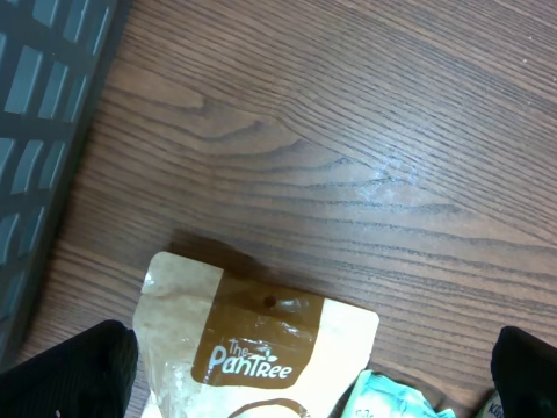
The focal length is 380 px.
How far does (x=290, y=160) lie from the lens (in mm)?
250

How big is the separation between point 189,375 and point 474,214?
211 millimetres

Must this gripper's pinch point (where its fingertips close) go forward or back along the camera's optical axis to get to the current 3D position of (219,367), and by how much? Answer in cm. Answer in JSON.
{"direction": "forward", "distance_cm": 13.0}

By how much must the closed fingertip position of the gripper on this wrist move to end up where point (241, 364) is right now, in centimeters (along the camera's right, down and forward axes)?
(-2.9, 5.9, 13.2)

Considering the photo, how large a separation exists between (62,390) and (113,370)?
1.7 cm

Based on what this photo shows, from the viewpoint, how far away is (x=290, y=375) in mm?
239

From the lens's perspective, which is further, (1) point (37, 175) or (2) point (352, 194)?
(2) point (352, 194)

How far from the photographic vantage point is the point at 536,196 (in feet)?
0.815

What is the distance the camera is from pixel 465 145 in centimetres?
24.6

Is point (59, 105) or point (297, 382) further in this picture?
point (297, 382)

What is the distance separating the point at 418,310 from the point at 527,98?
0.164 metres

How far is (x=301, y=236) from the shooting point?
0.837ft

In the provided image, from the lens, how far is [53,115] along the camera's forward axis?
0.184 m

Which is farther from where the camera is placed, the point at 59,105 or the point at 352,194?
the point at 352,194

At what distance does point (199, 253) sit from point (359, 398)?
144mm

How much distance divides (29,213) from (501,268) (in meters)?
0.290

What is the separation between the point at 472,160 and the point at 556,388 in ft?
0.680

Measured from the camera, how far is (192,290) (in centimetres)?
23.4

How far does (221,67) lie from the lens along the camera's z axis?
0.245m

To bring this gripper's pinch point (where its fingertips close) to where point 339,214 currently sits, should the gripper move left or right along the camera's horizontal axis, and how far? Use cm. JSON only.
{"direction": "right", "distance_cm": 3.4}

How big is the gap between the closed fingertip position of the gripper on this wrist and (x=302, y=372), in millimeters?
162

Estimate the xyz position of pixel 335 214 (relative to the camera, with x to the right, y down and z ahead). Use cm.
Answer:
(3.9, 0.3, 25.3)

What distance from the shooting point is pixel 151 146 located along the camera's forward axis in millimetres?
251

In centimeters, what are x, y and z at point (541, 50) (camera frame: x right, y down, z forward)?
(17.7, -10.7, 23.8)

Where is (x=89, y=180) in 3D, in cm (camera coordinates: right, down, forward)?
(-12.2, -1.8, 25.4)
